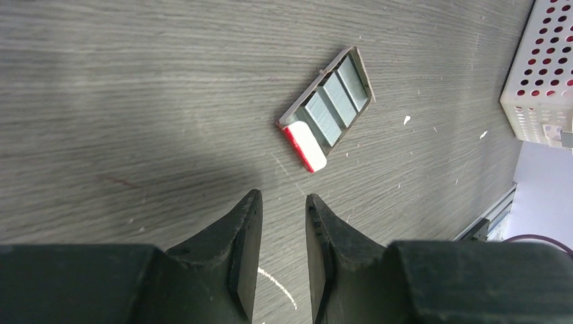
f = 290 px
Hey, which is nearer the camera, the spot at 338,238 or the open red-and-white card tray near 305,145? the spot at 338,238
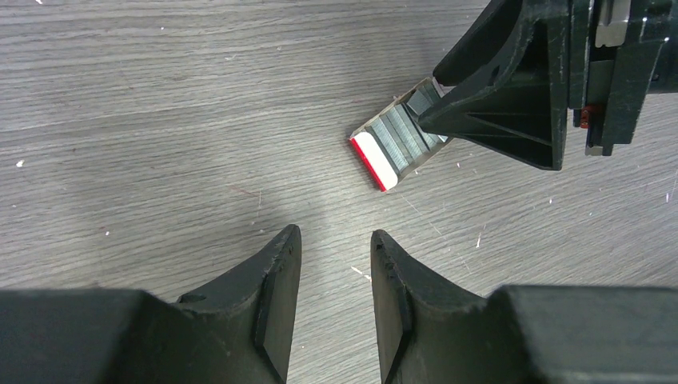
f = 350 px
Hey, which is nearer the camera, the spot at 584,82 or the small red-and-white card box near 392,140? the spot at 584,82
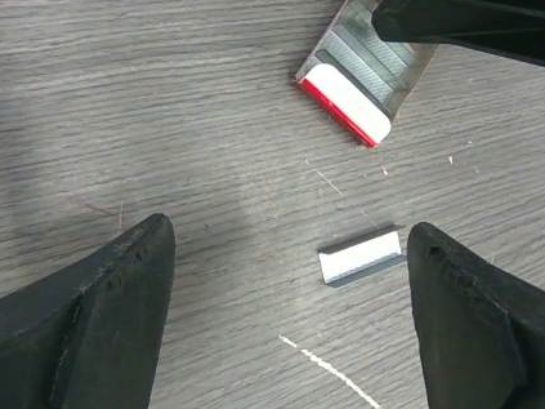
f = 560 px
Hey, which is nearer the camera, the box near 357,58 or the spot at 522,341? the spot at 522,341
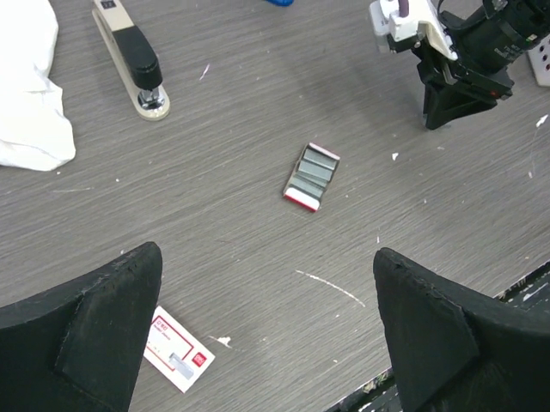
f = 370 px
Hey, which is nearer the camera, the spot at 161,41 or the red-and-white card near 176,348? the red-and-white card near 176,348
